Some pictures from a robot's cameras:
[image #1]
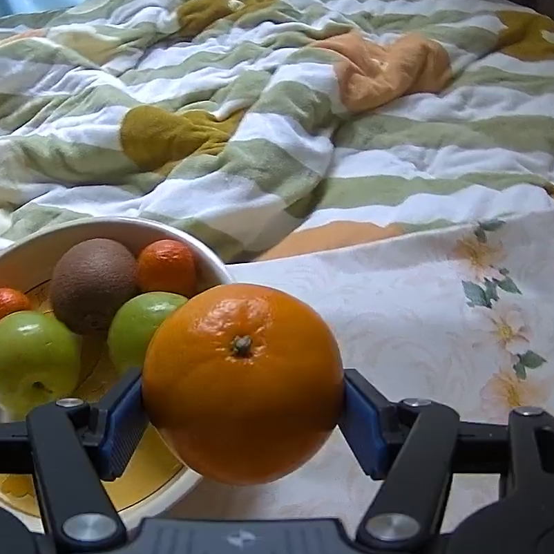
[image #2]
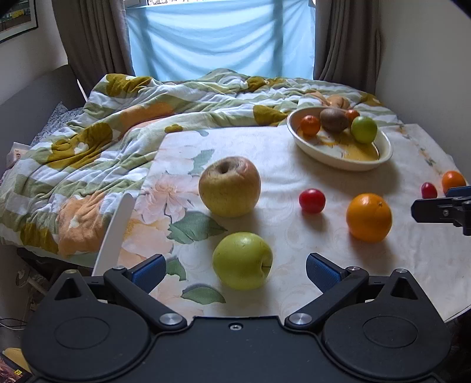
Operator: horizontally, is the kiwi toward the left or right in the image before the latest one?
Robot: left
